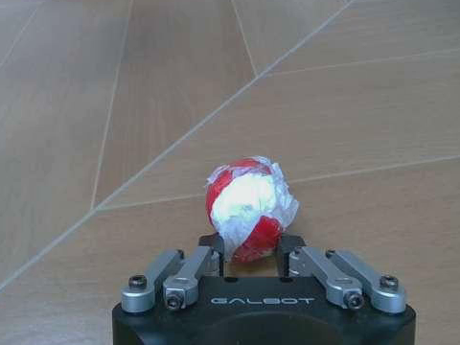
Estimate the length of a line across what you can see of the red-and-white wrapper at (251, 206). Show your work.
Real size ≈ 4.5 cm
Opposite edges: (211, 226), (288, 189)
Size in the image = √((288 - 211)² + (226 - 189)²) = 85 px
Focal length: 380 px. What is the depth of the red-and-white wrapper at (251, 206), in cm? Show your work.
Distance from the camera = focal length × real size / size in the image = 380 × 4.5 / 85 = 20.1 cm
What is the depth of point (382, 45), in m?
0.388
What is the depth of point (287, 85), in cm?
35.3
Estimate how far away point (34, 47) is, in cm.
46.1
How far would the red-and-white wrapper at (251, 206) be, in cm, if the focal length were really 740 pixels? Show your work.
Distance from the camera = focal length × real size / size in the image = 740 × 4.5 / 85 = 39.2 cm
